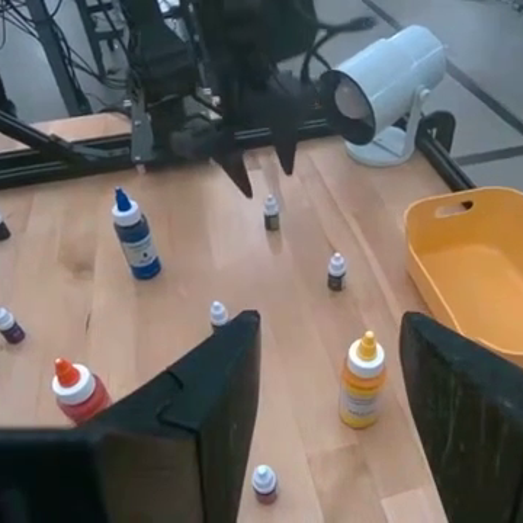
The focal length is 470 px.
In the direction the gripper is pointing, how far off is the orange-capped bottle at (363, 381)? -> Approximately 0.208 m
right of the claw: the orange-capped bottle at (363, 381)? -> Yes
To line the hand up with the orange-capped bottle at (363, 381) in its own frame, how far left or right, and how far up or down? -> Right: 0.044 m, down: 0.159 m
